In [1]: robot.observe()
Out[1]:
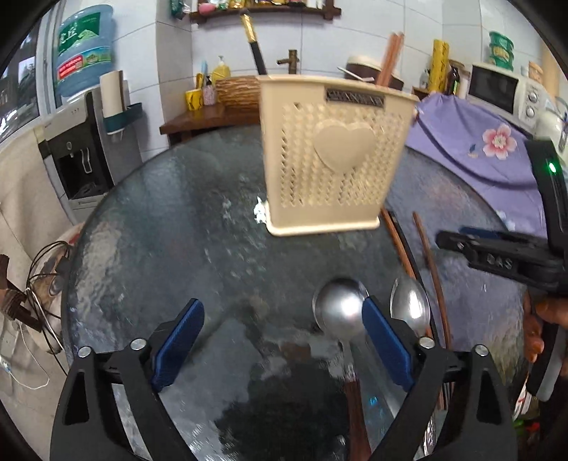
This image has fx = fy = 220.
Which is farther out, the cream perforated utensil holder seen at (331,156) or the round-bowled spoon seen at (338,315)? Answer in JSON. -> {"estimate": "cream perforated utensil holder"}
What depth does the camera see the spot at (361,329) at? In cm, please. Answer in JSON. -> {"estimate_cm": 15.0}
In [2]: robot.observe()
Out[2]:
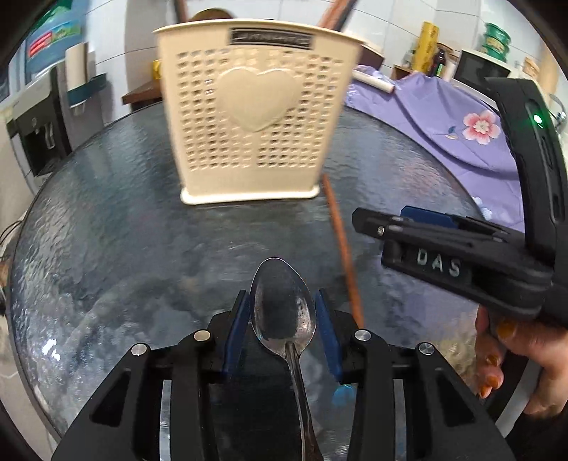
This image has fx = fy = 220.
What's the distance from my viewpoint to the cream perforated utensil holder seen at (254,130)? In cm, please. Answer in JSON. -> {"estimate_cm": 14.7}
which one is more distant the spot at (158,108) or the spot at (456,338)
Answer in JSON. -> {"estimate": "spot at (158,108)"}
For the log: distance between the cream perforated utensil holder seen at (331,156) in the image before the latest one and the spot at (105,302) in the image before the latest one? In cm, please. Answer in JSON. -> {"estimate_cm": 26.2}
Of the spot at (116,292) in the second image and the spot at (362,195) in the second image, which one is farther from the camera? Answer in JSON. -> {"estimate": "spot at (362,195) in the second image"}
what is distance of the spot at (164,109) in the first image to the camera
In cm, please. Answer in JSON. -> {"estimate_cm": 70.2}
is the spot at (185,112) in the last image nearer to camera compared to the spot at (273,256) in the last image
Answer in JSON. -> {"estimate": true}
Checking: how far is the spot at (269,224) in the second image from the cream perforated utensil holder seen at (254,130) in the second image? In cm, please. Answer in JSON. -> {"estimate_cm": 7.9}
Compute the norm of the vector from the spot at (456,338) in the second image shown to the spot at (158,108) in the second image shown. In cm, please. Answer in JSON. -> {"estimate_cm": 64.3}
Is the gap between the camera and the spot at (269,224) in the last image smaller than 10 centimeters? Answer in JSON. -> {"estimate": false}
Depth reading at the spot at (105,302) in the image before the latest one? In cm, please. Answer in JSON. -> {"estimate_cm": 16.0}
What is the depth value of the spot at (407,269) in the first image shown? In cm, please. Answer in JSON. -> {"estimate_cm": 19.5}
